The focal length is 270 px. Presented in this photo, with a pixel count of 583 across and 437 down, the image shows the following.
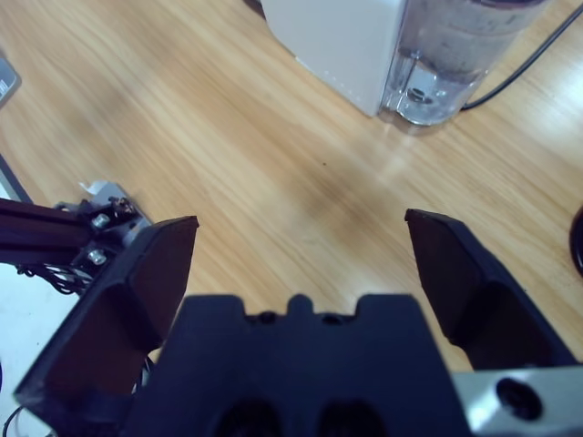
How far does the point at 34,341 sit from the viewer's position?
0.342 metres

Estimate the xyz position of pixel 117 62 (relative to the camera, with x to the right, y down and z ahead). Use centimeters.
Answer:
(-25.3, -23.7, 37.2)

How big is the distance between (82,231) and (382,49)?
13.25 inches

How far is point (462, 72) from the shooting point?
0.196 metres

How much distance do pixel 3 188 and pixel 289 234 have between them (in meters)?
0.427

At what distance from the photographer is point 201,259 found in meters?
0.319

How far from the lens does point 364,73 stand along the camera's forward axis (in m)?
0.251

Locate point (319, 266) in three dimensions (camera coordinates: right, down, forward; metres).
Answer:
(0.022, 0.039, 0.299)

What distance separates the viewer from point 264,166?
0.323 m

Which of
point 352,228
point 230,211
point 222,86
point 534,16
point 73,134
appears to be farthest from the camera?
point 73,134

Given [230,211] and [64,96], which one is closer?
[230,211]

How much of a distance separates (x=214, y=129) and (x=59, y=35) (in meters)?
0.321

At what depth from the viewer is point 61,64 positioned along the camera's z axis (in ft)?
1.274

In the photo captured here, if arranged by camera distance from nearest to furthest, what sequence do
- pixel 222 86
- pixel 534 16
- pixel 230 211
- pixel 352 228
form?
pixel 534 16
pixel 352 228
pixel 230 211
pixel 222 86

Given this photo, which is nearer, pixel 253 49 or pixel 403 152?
pixel 403 152

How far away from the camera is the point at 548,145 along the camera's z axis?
0.280 m

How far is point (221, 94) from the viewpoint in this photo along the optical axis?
1.124 feet

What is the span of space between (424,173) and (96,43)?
0.489 m

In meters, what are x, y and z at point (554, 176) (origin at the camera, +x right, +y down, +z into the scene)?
(0.266, -0.058, 0.276)

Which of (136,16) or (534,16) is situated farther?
(136,16)

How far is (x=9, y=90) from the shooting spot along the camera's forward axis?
390mm

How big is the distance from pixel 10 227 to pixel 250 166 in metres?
0.224

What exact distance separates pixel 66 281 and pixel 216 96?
0.275 m
